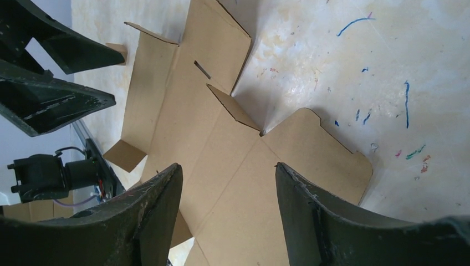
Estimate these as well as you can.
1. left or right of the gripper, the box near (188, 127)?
To reach the box near (188, 127), the hand has to go left.
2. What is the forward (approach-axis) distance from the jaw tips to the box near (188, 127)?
The approach-axis offset between the TCP and the box near (188, 127) is 0.103 m.
